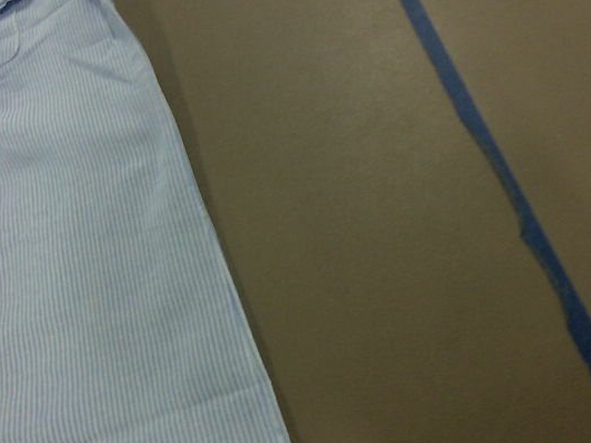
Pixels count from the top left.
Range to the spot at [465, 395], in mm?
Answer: About 203 millimetres from the camera.
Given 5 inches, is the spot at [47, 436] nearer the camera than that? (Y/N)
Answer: N.
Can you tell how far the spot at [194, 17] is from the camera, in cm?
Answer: Its depth is about 31.8 centimetres.
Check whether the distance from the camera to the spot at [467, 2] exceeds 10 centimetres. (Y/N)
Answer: Y.
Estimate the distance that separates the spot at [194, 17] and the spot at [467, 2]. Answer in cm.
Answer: approx 16.1 centimetres
